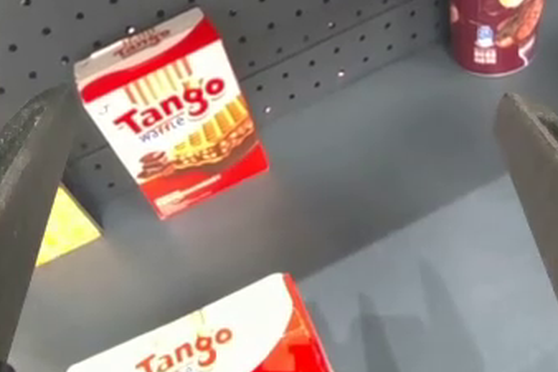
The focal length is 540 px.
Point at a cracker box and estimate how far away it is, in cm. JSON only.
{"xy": [164, 100], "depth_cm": 35.5}
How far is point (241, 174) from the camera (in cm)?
43.0
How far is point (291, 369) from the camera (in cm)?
18.6
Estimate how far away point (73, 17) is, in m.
0.354
